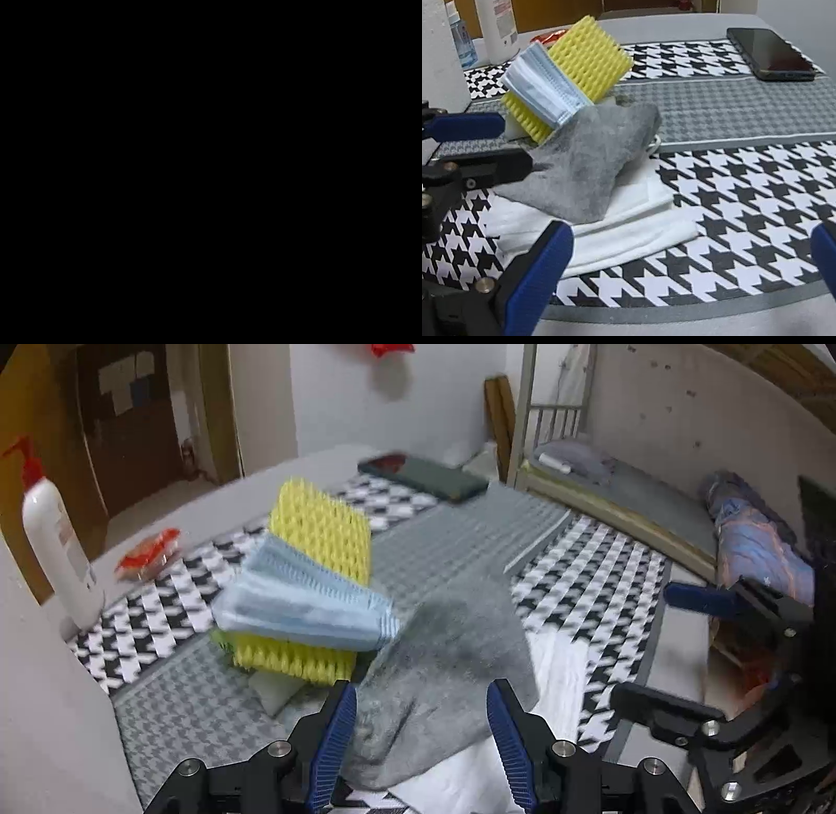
Q1. Of the dark phone at <770, 54> and the grey cloth at <592, 164>, is the latter farther from the camera? (yes/no)
A1. No.

Q2. Is distance camera to the point at <640, 332> smaller than 0.05 m? (yes/no)
A2. No.

Q3. The white pump bottle at <494, 10> or the point at <646, 123>: which one is farther away from the camera? Tell me briefly.
A3. The white pump bottle at <494, 10>, by depth.

Q4. What's the depth to the point at <559, 168>? Tell me briefly.
A4. I'd say 0.195 m.

